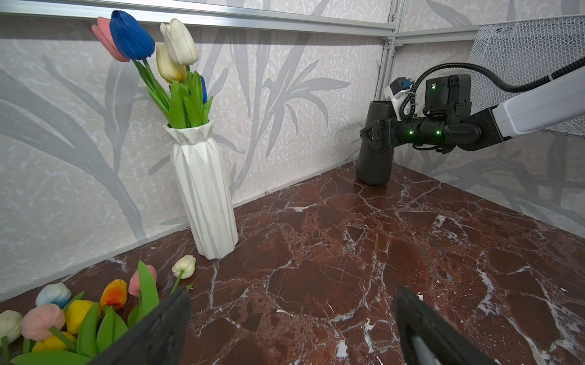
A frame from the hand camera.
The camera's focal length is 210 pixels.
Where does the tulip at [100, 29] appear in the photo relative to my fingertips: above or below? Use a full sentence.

In the photo, the tulip at [100, 29] is above the fingertips.

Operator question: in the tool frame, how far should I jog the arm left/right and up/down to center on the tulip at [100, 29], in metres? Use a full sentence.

The in-plane displacement from the gripper axis to the tulip at [100, 29] amounts to 0.229 m to the left and 0.131 m up.

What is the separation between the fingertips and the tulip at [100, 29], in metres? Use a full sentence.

The tulip at [100, 29] sits 0.358 m from the gripper's fingertips.

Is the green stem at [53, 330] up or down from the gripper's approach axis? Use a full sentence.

For pointing at the green stem at [53, 330], the required vertical shift in the end effector's frame is down.

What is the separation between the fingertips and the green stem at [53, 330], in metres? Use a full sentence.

The green stem at [53, 330] sits 0.364 m from the gripper's fingertips.

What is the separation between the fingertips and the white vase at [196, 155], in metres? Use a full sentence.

The white vase sits 0.271 m from the gripper's fingertips.

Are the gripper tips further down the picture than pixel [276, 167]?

Yes.

